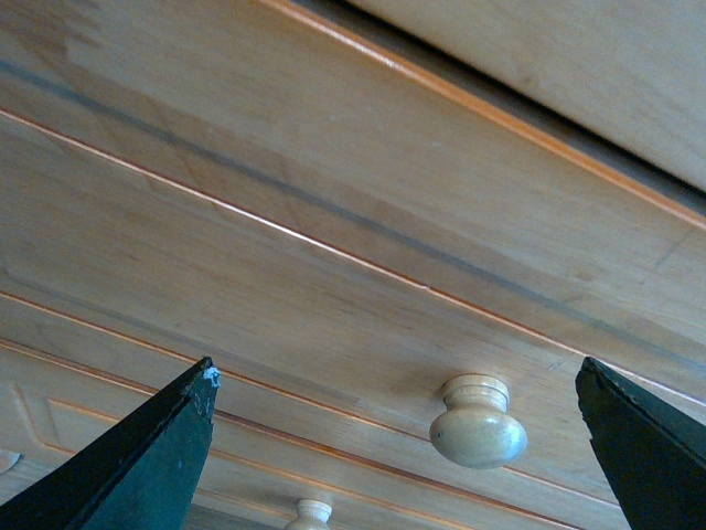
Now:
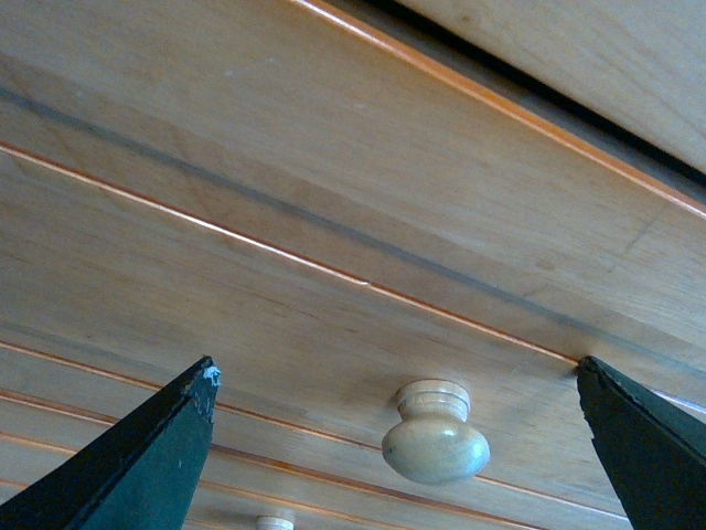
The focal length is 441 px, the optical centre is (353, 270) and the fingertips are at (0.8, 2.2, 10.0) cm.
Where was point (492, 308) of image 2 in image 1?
[534, 312]
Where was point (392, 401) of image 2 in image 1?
[437, 393]
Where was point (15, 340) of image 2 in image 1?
[114, 326]
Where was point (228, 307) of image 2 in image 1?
[303, 304]
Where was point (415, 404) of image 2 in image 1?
[460, 395]
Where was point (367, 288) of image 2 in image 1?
[426, 291]
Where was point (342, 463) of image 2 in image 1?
[385, 450]
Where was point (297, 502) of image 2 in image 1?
[337, 487]
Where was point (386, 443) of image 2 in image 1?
[435, 427]
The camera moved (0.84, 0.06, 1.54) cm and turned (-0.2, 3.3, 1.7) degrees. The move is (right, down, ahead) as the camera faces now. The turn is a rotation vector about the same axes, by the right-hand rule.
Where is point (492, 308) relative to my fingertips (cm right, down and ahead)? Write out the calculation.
Match in image 1: (534, 312)
Lens distortion: small
With the camera's turn undone = (534, 312) rotated by (0.2, -3.3, -1.7) degrees = (506, 305)
Parallax in x = 506 − 492 = 14 px
Pixels from centre = 506 − 353 = 153 px
Depth = (focal length × move right − pixels from centre × move ahead) ÷ parallax = (441 × 0.84 − 153 × 1.54) ÷ 14 = (370.44 − 235.62) ÷ 14 = 134.82 ÷ 14 = 9.6 cm
Right of the camera = (x − centre x) × depth ÷ focal length = (492 − 353) × 9.6 ÷ 441 = 3.0 cm
Down from the camera = (y − centre y) × depth ÷ focal length = (308 − 270) × 9.6 ÷ 441 = 0.8 cm
Offset = (right, down, depth) − fingertips = (3.0, 0.8, 9.6) − (0.8, 2.2, 10.0) = (2.2, -1.4, -0.4) cm
Would closing now pinch that exact spot? maybe
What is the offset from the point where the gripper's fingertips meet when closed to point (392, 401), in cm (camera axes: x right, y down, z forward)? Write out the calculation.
Match in image 1: (437, 393)
Lens distortion: small
With the camera's turn undone = (437, 393) rotated by (0.2, -3.3, -1.7) degrees = (414, 388)
Parallax in x = 414 − 392 = 22 px
Pixels from centre = 414 − 353 = 61 px
Depth = (focal length × move right − pixels from centre × move ahead) ÷ parallax = (441 × 0.84 − 61 × 1.54) ÷ 22 = (370.44 − 93.94) ÷ 22 = 276.5 ÷ 22 = 12.6 cm
Right of the camera = (x − centre x) × depth ÷ focal length = (392 − 353) × 12.6 ÷ 441 = 1.1 cm
Down from the camera = (y − centre y) × depth ÷ focal length = (401 − 270) × 12.6 ÷ 441 = 3.7 cm
Offset = (right, down, depth) − fingertips = (1.1, 3.7, 12.6) − (0.8, 2.2, 10.0) = (0.3, 1.5, 2.6) cm
Would closing now pinch that exact spot? no
